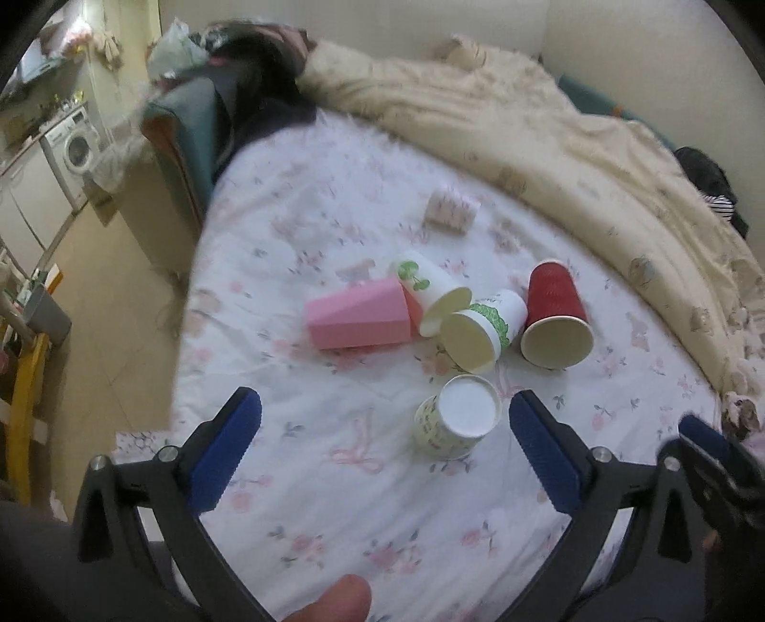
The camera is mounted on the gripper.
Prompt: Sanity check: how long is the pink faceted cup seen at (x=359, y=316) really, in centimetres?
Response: 9.7 centimetres.

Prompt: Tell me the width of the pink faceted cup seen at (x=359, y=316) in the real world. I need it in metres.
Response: 0.060 metres.

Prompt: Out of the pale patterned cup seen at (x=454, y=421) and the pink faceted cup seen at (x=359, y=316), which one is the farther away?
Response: The pink faceted cup.

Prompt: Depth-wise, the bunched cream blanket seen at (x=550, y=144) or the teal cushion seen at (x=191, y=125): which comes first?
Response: The teal cushion.

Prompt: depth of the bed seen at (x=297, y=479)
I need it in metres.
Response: 0.221 metres.

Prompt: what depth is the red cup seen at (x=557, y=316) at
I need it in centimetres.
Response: 26.1 centimetres.

